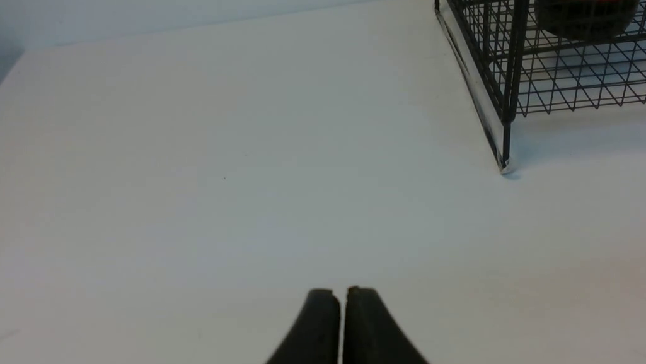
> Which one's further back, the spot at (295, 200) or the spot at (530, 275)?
spot at (295, 200)
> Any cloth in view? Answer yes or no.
no
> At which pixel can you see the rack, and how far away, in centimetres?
(511, 68), 35.4 cm
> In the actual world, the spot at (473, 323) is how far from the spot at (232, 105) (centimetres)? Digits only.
29.9
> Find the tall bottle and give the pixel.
not in this picture
